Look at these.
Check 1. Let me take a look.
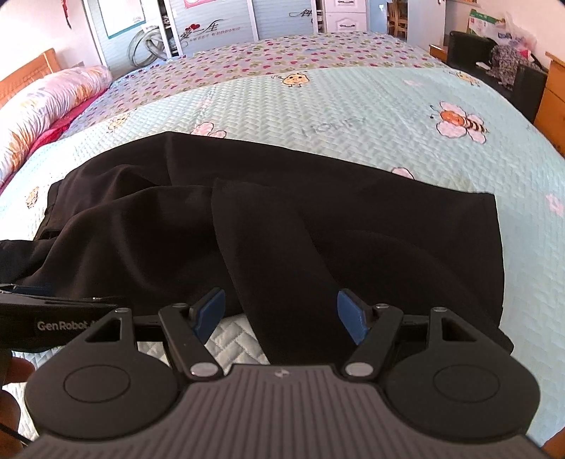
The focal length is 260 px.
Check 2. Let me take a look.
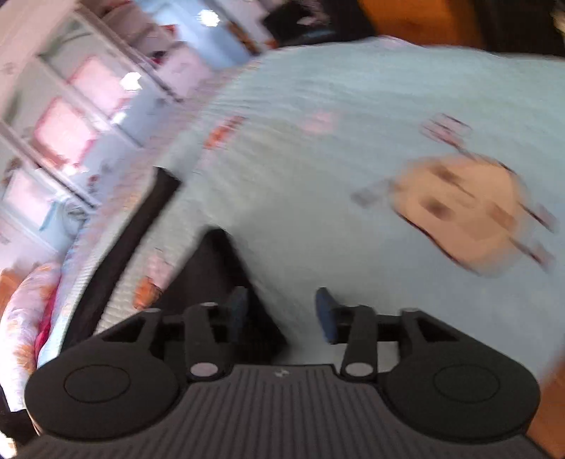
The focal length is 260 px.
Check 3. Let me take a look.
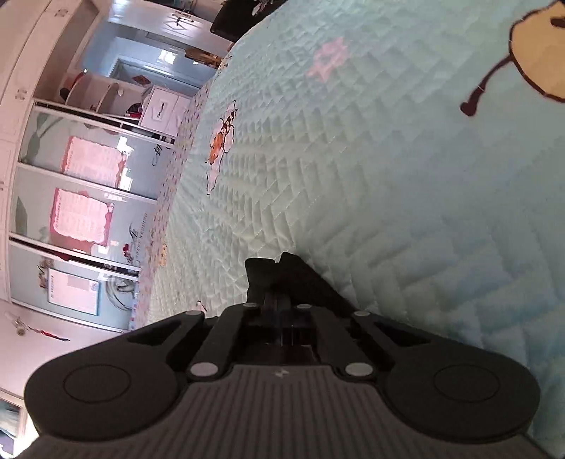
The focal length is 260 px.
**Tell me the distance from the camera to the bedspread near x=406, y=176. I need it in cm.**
9.9

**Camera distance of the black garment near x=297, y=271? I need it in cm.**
14.2

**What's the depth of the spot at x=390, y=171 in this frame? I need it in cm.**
10.7

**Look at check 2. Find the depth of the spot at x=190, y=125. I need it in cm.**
83.3

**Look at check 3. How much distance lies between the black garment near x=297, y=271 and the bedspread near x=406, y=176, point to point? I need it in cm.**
7.6

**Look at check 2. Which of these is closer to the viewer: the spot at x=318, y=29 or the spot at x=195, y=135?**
spot at x=195, y=135

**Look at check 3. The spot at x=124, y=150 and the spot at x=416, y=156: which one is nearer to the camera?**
spot at x=416, y=156

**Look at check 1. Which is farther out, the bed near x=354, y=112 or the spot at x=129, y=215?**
bed near x=354, y=112

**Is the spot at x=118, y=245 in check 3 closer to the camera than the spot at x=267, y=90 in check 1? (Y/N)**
N

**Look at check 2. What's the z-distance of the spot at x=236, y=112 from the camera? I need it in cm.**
51.1

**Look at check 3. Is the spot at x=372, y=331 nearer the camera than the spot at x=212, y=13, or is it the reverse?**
spot at x=372, y=331

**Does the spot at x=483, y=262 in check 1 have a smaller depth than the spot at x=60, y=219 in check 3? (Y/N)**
Y

